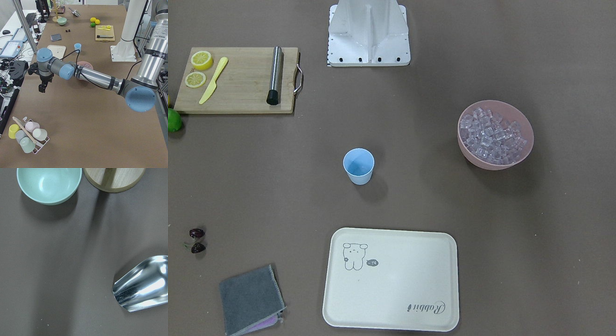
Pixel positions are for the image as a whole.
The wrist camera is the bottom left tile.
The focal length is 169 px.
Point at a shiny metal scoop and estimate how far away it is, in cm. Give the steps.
Position in the image: (151, 283)
Edges: (149, 257), (162, 304)
Apparent size = sqrt((162 - 149)**2 + (304 - 257)**2) = 49 px
Physical size ~ 10.1 cm
Depth = focal length * physical size / apparent size = 169 * 10.1 / 49 = 34.8 cm
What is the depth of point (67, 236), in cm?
39.2
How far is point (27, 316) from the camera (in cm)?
38.3
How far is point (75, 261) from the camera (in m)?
0.387
